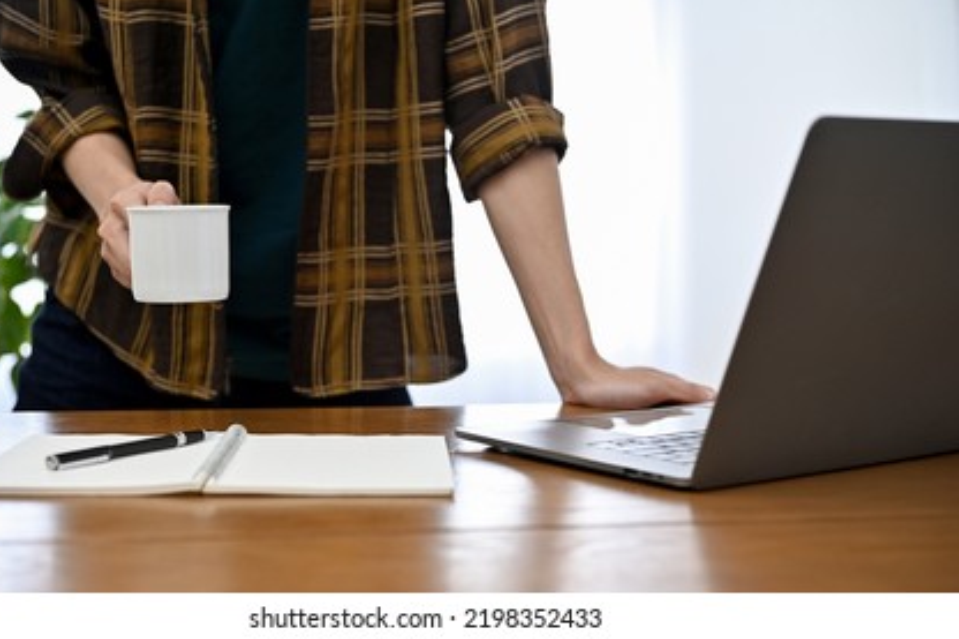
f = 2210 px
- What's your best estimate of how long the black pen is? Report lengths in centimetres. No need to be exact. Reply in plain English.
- The length of the black pen is about 13 centimetres.
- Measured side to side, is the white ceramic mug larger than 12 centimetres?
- no
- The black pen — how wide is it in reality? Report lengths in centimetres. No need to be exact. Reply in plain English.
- Side to side, the width of the black pen is about 1 centimetre.
